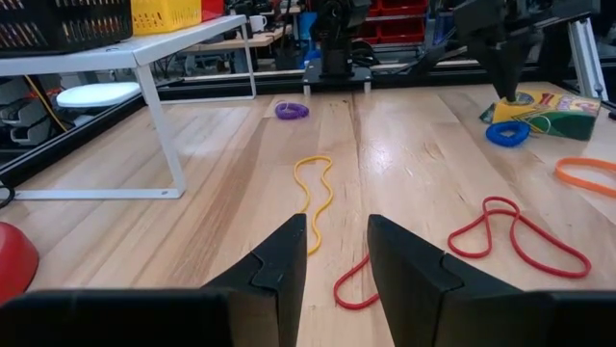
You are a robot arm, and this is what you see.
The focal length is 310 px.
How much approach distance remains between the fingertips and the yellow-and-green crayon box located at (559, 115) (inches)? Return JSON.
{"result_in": 10.0}
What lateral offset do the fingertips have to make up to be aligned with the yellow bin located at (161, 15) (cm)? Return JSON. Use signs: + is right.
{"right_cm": -16.5}
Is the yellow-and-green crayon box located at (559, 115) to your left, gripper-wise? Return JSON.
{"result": false}
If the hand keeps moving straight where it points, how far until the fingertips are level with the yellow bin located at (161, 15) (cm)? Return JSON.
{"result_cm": 25.9}
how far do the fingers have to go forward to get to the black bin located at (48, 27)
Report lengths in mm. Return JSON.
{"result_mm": 152}
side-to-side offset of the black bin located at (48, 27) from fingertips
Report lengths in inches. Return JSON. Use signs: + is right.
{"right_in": -8.0}
